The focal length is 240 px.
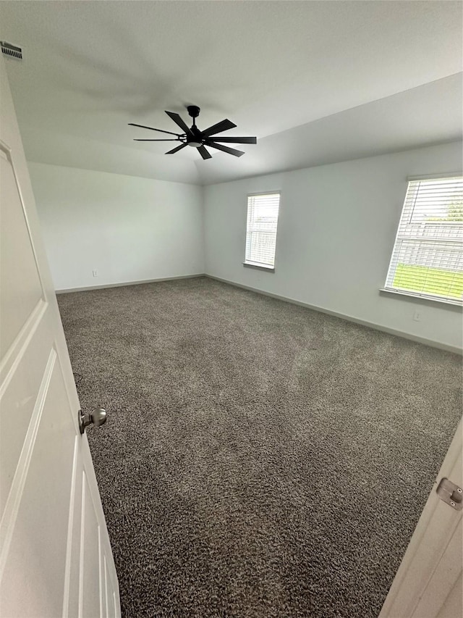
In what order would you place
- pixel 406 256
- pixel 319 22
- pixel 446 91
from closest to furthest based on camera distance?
pixel 319 22, pixel 446 91, pixel 406 256

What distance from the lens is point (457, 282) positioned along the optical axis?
2811mm

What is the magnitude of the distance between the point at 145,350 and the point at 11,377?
260 cm

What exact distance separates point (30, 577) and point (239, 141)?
10.3ft

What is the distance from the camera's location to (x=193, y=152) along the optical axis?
4.25 meters

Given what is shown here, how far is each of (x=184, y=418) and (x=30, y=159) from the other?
15.7ft

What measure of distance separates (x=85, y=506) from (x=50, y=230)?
16.8 feet

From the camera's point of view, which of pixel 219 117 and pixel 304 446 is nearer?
pixel 304 446

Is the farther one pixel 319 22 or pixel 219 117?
pixel 219 117

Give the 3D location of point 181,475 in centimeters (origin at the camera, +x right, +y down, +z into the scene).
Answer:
(-30, 100, 145)

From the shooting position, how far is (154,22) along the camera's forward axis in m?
1.54

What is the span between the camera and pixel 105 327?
11.0 ft

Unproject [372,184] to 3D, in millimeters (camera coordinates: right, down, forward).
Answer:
(1890, -1671, 3234)

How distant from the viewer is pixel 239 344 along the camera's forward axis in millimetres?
3006

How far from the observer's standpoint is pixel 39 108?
270cm

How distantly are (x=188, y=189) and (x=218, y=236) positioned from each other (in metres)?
1.29

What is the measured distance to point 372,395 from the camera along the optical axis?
220 cm

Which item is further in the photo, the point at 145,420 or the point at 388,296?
the point at 388,296

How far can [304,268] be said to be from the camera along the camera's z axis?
13.9 feet

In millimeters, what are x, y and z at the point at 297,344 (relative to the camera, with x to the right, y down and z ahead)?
(838, 449, 3049)

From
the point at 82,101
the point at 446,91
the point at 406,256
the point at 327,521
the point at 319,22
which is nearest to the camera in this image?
the point at 327,521

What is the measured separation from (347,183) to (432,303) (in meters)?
1.97

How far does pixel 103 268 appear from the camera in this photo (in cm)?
510
